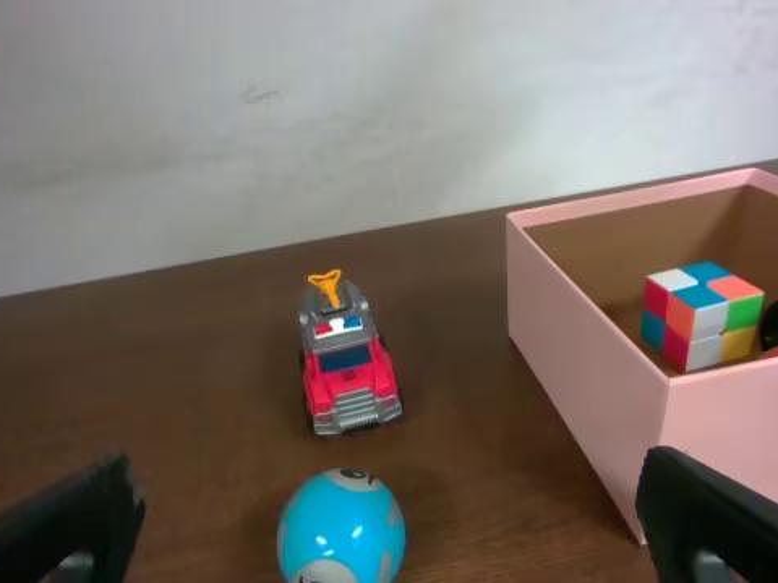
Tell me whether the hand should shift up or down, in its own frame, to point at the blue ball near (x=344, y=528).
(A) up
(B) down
B
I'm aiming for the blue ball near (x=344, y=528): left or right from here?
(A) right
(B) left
B
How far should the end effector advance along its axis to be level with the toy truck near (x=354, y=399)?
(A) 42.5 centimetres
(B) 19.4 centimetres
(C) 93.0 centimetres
B
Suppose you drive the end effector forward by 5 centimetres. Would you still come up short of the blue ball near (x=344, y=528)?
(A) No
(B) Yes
B
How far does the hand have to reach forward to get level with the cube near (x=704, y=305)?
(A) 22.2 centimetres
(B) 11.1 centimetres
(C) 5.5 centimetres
A
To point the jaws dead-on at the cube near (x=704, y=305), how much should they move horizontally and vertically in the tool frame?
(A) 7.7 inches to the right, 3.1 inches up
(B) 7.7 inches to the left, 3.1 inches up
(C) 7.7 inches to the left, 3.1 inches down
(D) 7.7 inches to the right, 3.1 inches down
D
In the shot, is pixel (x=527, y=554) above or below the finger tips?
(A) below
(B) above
A
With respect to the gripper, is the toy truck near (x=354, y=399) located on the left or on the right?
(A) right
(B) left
B
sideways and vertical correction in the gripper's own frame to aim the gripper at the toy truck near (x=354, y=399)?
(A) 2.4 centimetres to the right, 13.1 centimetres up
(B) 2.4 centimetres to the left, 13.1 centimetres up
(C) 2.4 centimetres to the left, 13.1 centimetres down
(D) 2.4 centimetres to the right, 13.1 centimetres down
C
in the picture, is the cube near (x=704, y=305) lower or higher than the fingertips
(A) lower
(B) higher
B
